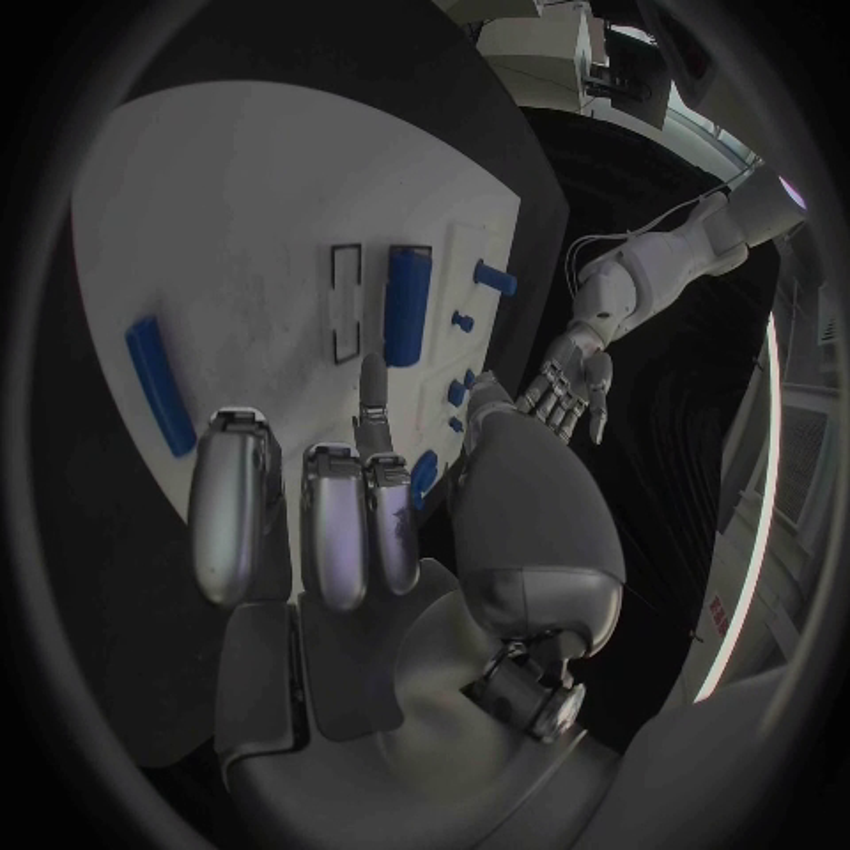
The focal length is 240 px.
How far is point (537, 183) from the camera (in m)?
0.277
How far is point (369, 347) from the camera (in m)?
0.168
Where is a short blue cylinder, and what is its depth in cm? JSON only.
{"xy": [408, 284], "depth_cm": 13.6}
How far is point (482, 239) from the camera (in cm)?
22.0
